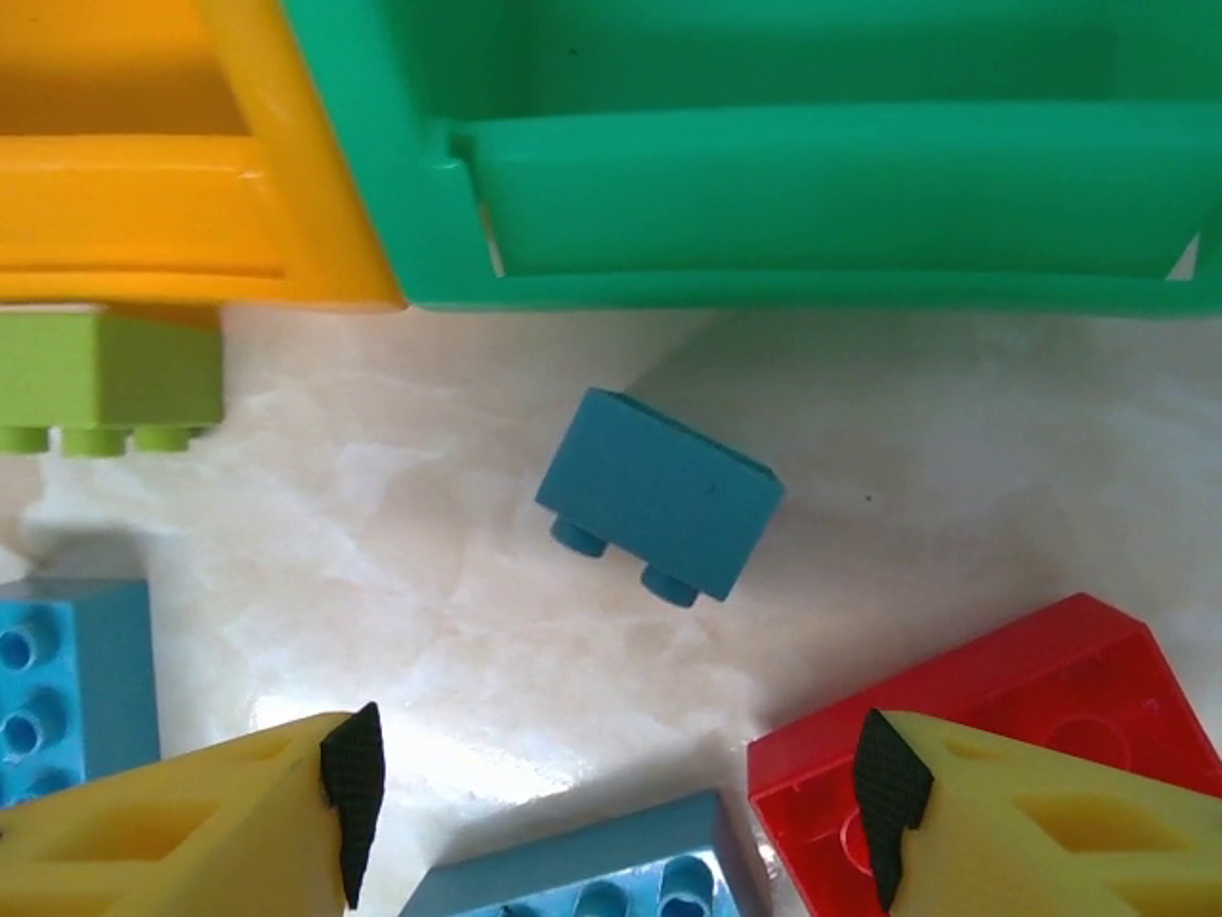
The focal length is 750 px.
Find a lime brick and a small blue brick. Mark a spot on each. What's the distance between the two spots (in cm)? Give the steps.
Lime brick: pixel (105, 379), depth: about 12.4 cm
Small blue brick: pixel (659, 495), depth: about 10.8 cm
Gap in the image plane: about 9.3 cm
Depth gap = 12.4 - 10.8 = 1.6 cm
Total distance = sqrt(gap in the image plane^2 + depth gap^2) = sqrt(9.3^2 + 1.6^2) = 9.4 cm
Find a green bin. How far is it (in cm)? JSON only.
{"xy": [804, 172], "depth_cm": 9.2}
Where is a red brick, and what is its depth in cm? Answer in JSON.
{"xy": [1032, 673], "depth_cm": 10.9}
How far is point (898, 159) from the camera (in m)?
0.09
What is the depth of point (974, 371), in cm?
13.0
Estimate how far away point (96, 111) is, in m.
0.15
